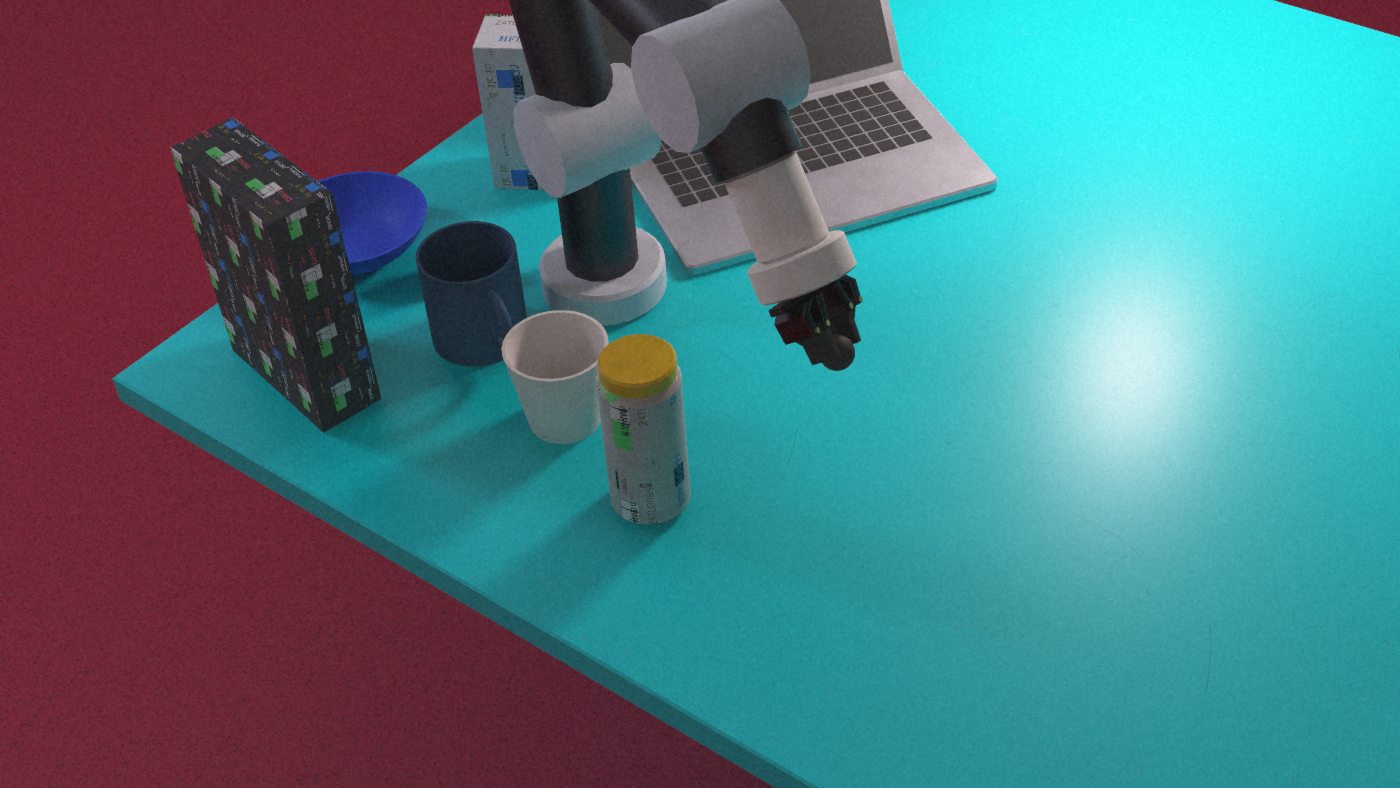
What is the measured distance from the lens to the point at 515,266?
4.946 ft

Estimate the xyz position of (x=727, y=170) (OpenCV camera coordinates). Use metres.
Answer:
(0.019, -0.155, 1.226)

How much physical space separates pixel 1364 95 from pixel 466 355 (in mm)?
942

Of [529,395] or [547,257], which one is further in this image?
[547,257]

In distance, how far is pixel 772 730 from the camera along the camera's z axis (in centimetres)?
124.4

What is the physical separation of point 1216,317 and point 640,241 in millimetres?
514

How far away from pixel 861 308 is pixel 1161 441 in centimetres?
29.3

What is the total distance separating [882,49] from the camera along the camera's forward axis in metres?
1.818

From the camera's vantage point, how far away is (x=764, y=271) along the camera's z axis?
1.236 metres

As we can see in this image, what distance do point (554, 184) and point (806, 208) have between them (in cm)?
31.6

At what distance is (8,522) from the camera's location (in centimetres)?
226.9

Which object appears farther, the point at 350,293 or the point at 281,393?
the point at 281,393

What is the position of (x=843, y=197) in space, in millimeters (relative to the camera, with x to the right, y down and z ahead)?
(136, -186, 1673)

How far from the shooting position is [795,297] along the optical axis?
1.234m

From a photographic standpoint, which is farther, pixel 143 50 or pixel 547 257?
pixel 143 50

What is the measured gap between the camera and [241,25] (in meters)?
3.141

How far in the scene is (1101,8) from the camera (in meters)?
1.917
